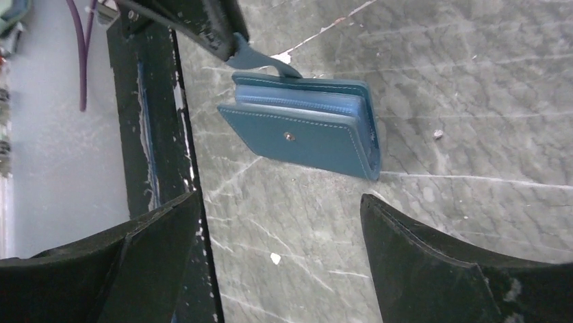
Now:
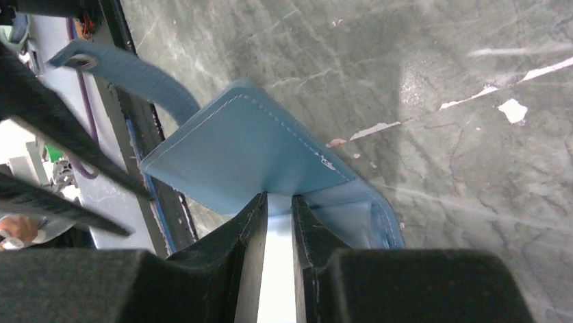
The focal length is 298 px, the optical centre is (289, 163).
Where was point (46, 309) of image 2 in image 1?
on the gripper
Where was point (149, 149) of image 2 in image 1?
[157, 82]
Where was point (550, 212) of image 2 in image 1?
[449, 17]
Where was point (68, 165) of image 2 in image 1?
[6, 147]
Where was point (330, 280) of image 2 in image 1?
on the gripper
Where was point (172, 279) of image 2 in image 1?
on the gripper
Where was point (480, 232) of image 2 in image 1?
[420, 40]
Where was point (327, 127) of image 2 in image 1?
[334, 13]
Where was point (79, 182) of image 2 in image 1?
[15, 164]
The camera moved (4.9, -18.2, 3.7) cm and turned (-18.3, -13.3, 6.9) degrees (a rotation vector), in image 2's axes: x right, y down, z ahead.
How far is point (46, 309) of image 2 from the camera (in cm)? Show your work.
In image 1: it moves with the camera, so can't triangulate
Depth ≈ 2.9 cm
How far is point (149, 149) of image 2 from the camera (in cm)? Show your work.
In image 1: (157, 82)
Lens distortion: small
With the camera's turn undone = (157, 82) rotated by (18.3, 13.3, -6.9) degrees = (207, -8)
Parallax in y = -8 - 149 = -157 px
Pixels from centre = -8 - 163 = -171 px
Depth = (focal length * move down - pixels from centre * move ahead) / parallax = (298 * (-18.2) - (-171) * 3.7) / (-157) = (-5423.6 - (-632.7)) / (-157) = -4790.9 / (-157) = 30.5 cm
